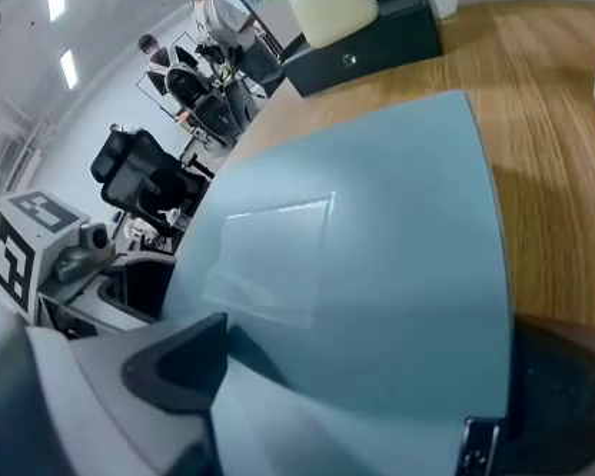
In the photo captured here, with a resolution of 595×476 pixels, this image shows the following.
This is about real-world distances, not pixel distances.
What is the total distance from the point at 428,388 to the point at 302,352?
1.74 inches

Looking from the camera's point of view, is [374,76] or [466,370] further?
[374,76]

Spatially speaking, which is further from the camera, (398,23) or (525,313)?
(398,23)

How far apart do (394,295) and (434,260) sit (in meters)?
0.016

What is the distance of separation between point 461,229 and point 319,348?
62 millimetres

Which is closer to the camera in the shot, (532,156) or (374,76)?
(532,156)

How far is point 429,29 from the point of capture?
0.146 m

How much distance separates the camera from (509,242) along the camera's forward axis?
0.280 ft

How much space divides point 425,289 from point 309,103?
34.0cm

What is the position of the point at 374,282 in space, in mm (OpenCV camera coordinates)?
(25, 15, 68)

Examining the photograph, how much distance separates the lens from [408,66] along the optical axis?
0.197 m

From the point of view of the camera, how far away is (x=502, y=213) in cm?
9.2

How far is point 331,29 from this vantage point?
0.188 metres

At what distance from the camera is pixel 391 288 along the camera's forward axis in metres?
0.063

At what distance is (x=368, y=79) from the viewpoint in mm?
236

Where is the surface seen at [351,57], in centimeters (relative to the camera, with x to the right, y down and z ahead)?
(5.9, -24.1, 22.4)

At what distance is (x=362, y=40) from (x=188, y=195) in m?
1.462

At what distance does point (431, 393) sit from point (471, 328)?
0.069 feet

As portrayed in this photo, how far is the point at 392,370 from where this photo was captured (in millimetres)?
54

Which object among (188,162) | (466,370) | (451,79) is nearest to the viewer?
(466,370)

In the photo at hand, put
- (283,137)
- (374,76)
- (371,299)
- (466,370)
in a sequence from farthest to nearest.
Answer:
1. (283,137)
2. (374,76)
3. (371,299)
4. (466,370)

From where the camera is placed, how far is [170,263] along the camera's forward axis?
0.216 metres

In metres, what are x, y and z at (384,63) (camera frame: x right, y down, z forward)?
(0.102, -0.229, 0.212)
